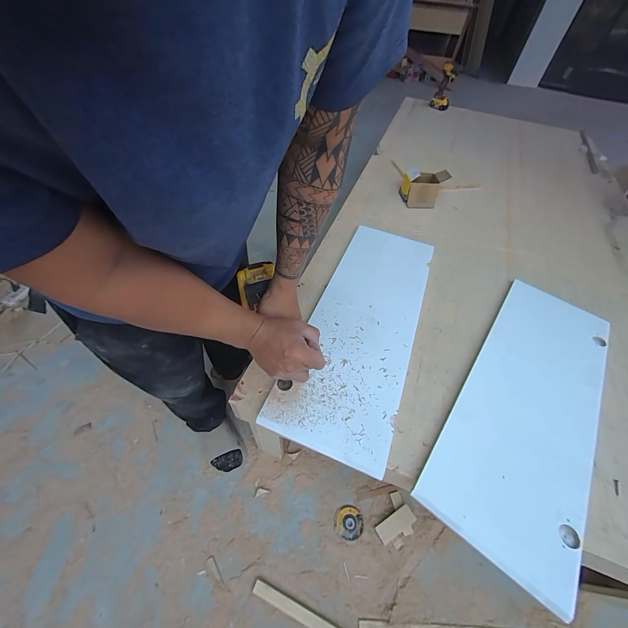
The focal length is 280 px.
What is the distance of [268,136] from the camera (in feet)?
0.743

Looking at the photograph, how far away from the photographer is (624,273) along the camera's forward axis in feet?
3.482

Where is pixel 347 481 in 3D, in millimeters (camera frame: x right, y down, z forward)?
(116, 584, 991)

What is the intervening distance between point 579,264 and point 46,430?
204.7 centimetres

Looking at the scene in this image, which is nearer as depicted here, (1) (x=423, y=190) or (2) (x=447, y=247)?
(2) (x=447, y=247)

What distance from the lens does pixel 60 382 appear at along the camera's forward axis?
1147 millimetres

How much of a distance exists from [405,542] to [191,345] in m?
0.893

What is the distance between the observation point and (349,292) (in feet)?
2.774

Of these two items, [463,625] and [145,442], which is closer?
[463,625]

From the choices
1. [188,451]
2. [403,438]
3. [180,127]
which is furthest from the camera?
[188,451]

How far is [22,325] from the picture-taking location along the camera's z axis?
4.189ft

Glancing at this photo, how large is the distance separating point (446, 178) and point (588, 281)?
63.2 centimetres

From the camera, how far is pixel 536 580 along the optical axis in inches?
18.48

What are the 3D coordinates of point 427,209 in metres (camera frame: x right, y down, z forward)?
(0.468, -0.431, 1.178)

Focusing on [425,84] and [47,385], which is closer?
[47,385]

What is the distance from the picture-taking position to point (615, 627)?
0.816m

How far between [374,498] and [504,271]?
2.936 ft

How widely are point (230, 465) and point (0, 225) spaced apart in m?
0.974

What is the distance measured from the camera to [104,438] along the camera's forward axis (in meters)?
1.034

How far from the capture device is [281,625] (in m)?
0.776

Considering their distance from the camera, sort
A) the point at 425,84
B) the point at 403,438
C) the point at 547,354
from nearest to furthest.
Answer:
the point at 403,438
the point at 547,354
the point at 425,84

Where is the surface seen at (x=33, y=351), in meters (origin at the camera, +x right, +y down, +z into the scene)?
(-1.196, 0.161, 1.214)

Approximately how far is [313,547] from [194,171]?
1059 millimetres
